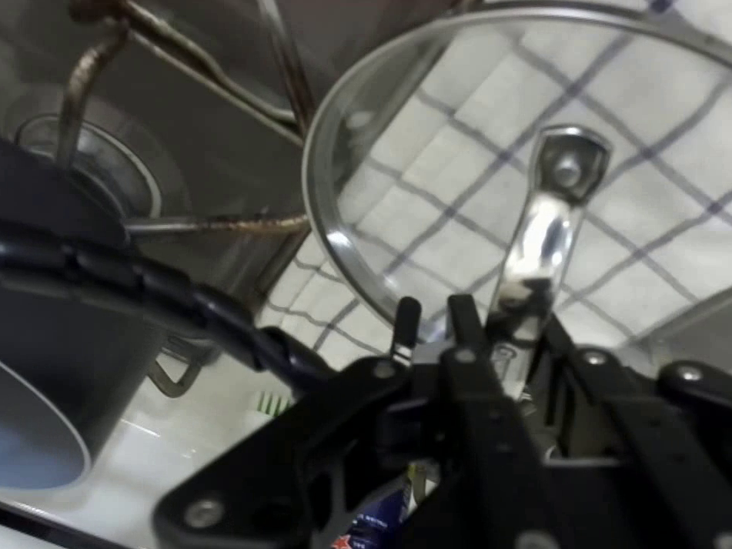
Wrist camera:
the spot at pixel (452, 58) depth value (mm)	197
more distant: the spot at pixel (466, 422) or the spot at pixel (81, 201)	spot at pixel (81, 201)
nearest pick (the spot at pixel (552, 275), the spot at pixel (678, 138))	spot at pixel (552, 275)
